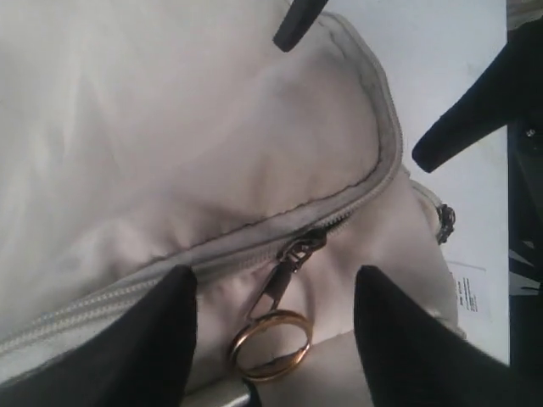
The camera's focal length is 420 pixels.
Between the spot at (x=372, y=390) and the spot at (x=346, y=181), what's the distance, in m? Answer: ~0.087 metres
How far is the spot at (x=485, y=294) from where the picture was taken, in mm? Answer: I'd say 381 millimetres.
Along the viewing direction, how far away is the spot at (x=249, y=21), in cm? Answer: Roughly 28.4 centimetres.
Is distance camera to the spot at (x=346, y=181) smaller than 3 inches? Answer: No.
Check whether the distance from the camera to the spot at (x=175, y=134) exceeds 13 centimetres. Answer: Yes.
